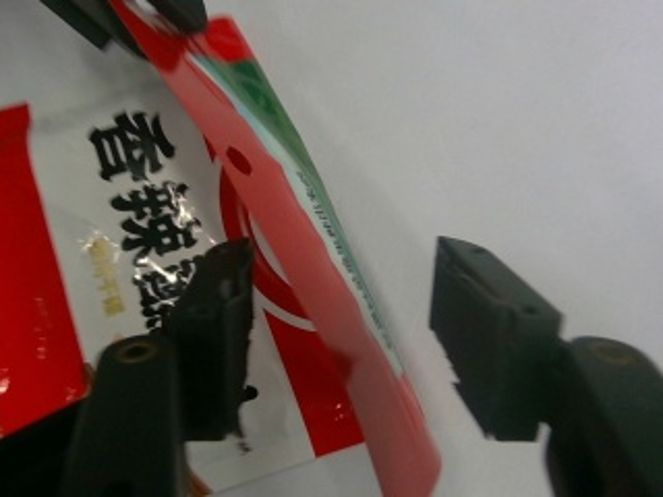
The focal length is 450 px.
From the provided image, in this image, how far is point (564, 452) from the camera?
0.07m

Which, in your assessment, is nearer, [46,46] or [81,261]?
[81,261]

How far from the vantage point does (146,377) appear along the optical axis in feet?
0.20

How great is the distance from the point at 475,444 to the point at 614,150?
11.1cm

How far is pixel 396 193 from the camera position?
0.16 meters

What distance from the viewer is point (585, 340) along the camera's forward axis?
0.235ft

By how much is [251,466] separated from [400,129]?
0.12m

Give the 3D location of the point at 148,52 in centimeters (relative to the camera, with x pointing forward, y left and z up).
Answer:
(12.0, 5.0, 5.4)

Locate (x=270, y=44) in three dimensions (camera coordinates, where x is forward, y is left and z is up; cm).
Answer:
(16.8, 2.3, 7.7)

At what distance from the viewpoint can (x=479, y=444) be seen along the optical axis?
0.487 feet

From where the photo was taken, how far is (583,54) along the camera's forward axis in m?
0.17

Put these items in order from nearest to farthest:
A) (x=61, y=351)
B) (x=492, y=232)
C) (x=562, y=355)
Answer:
1. (x=562, y=355)
2. (x=61, y=351)
3. (x=492, y=232)

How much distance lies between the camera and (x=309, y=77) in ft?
0.55

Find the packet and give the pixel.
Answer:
[303,270]

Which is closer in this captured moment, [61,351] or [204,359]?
[204,359]

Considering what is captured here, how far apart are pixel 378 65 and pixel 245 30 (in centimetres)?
5.2

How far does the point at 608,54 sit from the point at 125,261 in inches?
7.24

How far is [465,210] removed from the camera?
159mm
